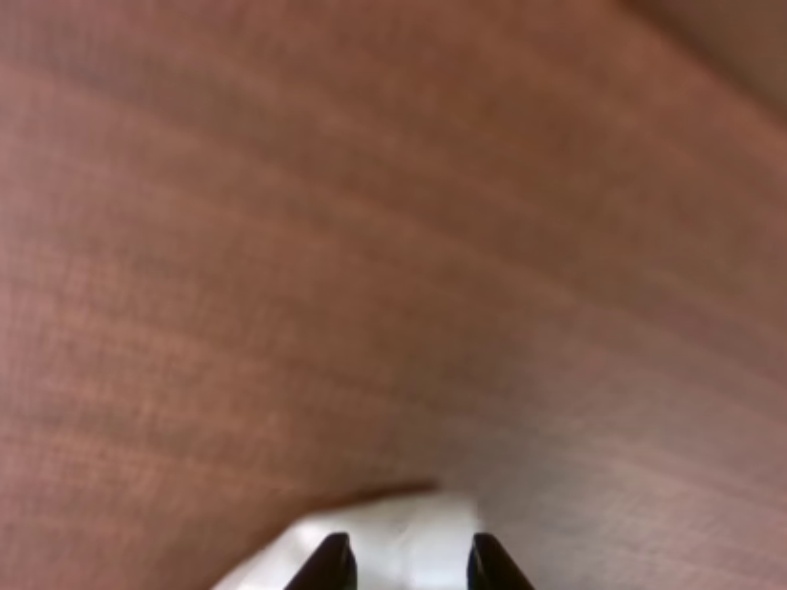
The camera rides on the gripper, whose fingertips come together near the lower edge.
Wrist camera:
**Estimate the camera's range to the cloth at (409, 531). (in meters)**
0.164 m.

**Would the tool's pointing direction hit within 0.023 m of the cloth at (409, 531)? Answer yes or no.**
No.

